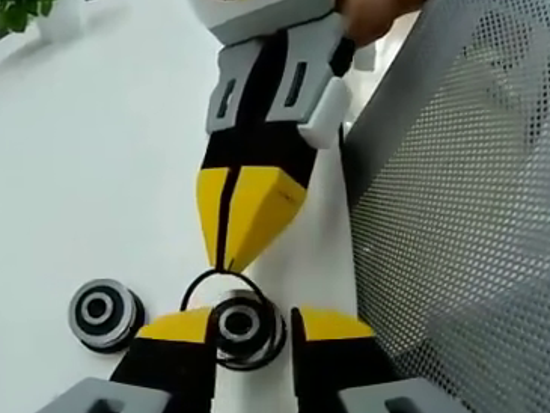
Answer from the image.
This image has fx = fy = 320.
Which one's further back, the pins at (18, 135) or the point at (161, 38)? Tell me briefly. This photo doesn't show any pins.
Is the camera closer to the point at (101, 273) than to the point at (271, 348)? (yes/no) no
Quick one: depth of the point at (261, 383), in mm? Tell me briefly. The depth of the point at (261, 383) is 145 millimetres.
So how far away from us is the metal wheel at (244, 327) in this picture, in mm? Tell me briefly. Seen from the camera, the metal wheel at (244, 327) lies at a depth of 149 millimetres.
